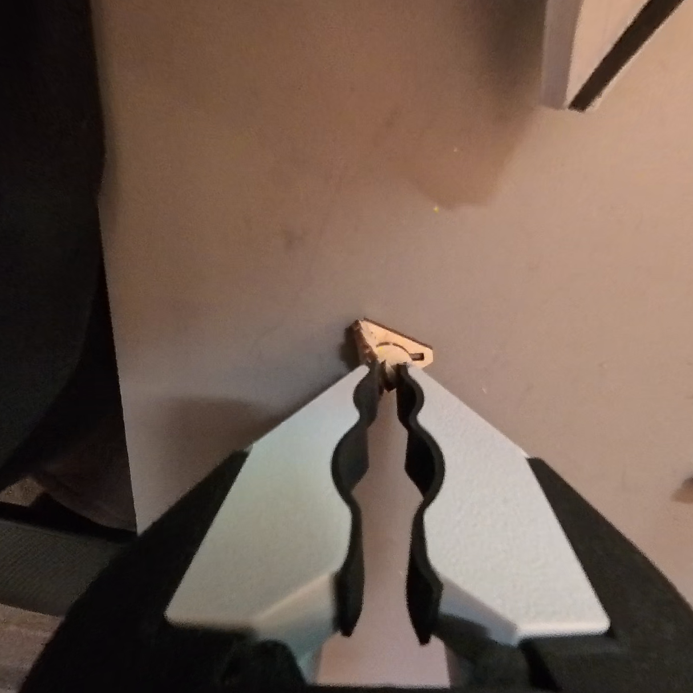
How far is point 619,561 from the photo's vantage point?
6.5 cm

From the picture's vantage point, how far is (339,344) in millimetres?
169

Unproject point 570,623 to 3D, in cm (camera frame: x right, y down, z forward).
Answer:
(3.1, 3.9, 5.6)

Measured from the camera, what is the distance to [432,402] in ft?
0.357

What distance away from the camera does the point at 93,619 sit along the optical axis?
0.207 ft

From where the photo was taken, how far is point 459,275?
0.498ft

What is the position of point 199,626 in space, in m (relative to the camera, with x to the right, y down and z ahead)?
(-0.020, 0.039, 0.061)

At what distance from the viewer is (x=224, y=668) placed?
0.055 metres

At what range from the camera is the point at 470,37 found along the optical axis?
0.420 feet

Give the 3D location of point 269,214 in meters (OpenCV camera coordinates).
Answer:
(-0.023, -0.039, 0.155)

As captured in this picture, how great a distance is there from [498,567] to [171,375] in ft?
0.495

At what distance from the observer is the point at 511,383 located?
16.3 centimetres

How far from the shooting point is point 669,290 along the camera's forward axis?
0.142 metres

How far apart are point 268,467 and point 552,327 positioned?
0.365ft
